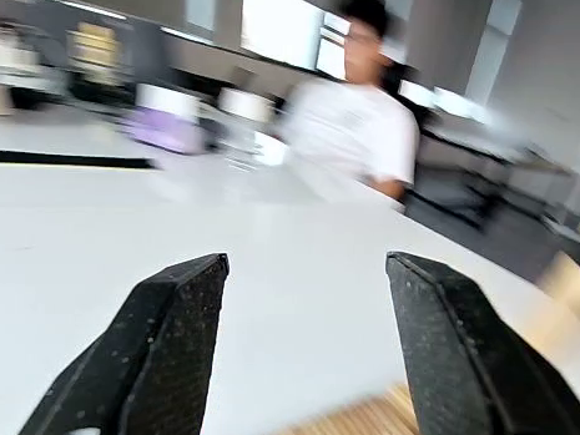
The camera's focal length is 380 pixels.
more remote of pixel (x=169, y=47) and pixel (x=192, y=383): pixel (x=169, y=47)
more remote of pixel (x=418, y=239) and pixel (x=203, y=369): pixel (x=418, y=239)
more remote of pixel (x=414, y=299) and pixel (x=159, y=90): pixel (x=159, y=90)
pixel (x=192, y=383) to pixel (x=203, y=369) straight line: 8 millimeters
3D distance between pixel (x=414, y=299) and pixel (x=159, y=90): 850 millimeters
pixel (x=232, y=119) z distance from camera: 800 millimeters
